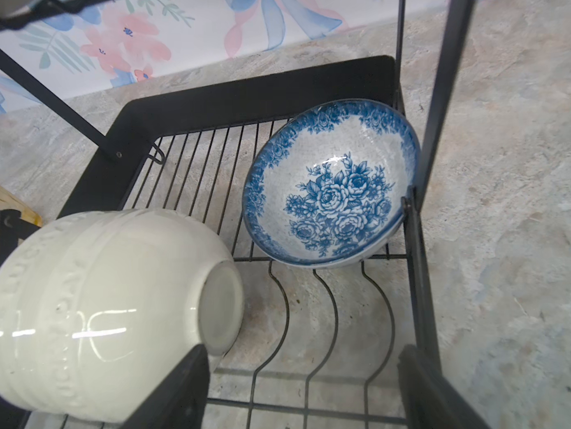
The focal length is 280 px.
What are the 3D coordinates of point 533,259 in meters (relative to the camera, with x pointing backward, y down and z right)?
(-0.185, 0.029, 0.176)

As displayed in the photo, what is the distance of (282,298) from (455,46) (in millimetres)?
201

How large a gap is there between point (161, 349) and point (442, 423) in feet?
0.391

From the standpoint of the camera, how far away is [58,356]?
5.18 inches

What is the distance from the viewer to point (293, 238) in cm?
19.8

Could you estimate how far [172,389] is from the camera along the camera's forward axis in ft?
0.253

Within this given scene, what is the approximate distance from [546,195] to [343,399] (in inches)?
8.18

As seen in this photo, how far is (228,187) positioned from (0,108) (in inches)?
24.68

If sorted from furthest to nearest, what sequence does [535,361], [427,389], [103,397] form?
1. [535,361]
2. [103,397]
3. [427,389]

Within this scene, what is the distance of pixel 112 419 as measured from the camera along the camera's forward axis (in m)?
0.145

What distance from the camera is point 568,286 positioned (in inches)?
6.75

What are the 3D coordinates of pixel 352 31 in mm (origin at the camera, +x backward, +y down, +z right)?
(-383, -249, 98)

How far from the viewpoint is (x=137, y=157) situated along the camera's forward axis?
314mm

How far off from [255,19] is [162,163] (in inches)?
9.63

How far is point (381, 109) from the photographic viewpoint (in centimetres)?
17.6

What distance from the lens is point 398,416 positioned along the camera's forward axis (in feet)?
0.562

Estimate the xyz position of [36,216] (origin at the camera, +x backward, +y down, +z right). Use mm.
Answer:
(-370, 0, -310)

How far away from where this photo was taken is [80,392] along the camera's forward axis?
132 mm

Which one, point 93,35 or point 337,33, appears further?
point 93,35

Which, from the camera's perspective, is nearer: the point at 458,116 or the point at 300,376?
the point at 300,376

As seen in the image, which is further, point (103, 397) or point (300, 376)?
point (300, 376)

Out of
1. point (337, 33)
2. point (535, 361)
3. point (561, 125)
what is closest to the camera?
point (535, 361)

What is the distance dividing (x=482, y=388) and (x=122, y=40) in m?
0.599
